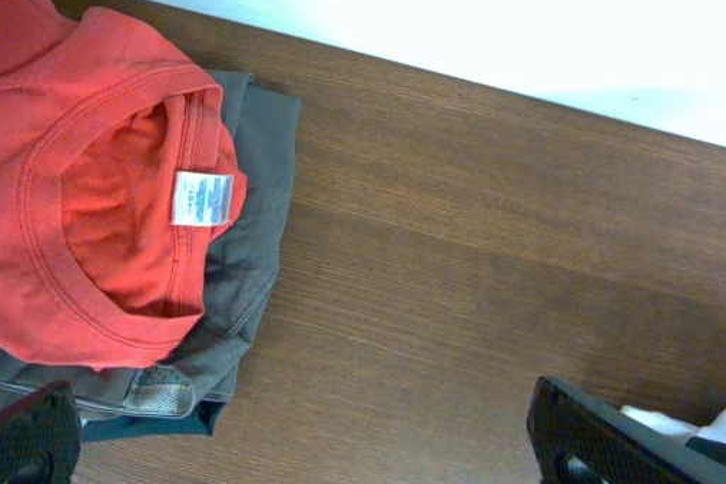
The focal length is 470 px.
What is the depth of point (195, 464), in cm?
36.1
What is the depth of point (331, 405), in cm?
37.3
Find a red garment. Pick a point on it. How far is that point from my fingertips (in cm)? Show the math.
Where the fingertips would meet: at (303, 404), depth ≈ 9.5 cm
Red garment: at (56, 112), depth ≈ 28.6 cm
Ahead = object depth - fingertip depth = 28.6 - 9.5 = 19.1 cm
Right of the fingertips ≈ -15.4 cm
Down from the fingertips ≈ -11.3 cm
Distance = sqrt(ahead^2 + right^2 + down^2) = sqrt(19.1^2 + (-15.4)^2 + (-11.3)^2) = 27.0 cm
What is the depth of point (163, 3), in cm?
41.9
